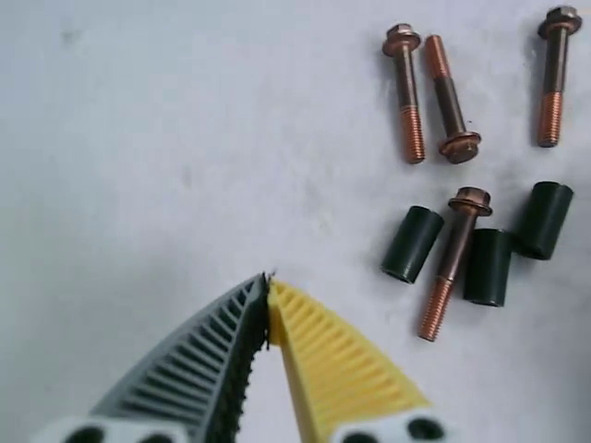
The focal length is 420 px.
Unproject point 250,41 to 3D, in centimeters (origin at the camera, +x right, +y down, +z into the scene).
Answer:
(-2.7, -10.7, 24.8)

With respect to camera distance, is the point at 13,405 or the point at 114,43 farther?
the point at 114,43

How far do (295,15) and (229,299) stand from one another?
199 millimetres

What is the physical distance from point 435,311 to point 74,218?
0.638 ft

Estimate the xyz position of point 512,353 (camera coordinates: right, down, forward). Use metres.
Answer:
(0.099, 0.061, 0.193)

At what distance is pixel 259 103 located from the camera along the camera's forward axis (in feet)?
0.775

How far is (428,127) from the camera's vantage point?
0.223m

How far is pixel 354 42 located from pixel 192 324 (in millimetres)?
197

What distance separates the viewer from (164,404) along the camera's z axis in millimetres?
81

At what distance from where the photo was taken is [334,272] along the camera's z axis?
0.686 ft

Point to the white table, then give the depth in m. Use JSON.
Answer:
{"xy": [139, 138], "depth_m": 0.238}

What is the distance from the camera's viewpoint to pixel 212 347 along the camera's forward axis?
0.314ft

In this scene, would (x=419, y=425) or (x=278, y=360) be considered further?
(x=278, y=360)

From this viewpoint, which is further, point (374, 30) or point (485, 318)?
point (374, 30)

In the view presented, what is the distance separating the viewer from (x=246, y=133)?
0.232 m

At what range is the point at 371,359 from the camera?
0.311ft

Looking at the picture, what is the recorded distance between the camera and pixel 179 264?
0.217 metres

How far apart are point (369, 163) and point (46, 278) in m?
0.182
